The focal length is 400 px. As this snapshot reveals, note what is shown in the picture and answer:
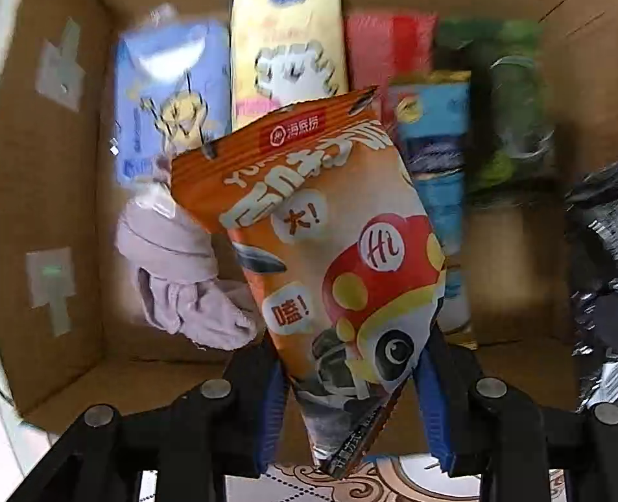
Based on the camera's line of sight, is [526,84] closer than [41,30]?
No

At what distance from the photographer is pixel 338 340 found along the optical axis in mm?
93

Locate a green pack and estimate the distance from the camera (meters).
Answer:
(509, 98), 0.187 meters

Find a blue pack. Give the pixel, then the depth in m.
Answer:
[168, 98], 0.203 m

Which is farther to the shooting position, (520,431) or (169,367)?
(169,367)

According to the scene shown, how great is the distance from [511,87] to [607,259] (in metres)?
0.122

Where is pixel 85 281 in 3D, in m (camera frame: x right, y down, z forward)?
(-0.141, 0.022, 0.223)

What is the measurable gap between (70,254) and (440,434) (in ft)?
0.716

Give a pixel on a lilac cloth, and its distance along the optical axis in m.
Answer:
[178,274], 0.191 m

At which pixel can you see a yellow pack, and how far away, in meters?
(288,45), 0.187 meters

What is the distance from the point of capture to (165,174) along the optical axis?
18.4cm

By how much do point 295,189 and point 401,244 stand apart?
0.028 metres

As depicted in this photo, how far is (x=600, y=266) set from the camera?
0.111m

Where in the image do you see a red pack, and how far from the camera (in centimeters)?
(388, 45), 20.4 centimeters

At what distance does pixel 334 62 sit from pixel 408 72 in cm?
4.4

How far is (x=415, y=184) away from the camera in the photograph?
198mm

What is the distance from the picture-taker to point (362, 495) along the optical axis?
275 millimetres

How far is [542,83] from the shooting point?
0.611ft

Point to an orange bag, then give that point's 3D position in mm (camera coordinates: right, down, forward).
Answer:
[334, 259], at (6, 2, 91)

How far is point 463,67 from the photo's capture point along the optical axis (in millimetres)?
198

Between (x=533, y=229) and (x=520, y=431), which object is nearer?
(x=520, y=431)

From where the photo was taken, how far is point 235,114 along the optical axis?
0.192 meters

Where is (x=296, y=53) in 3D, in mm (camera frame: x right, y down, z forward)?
(-8, -102, 189)
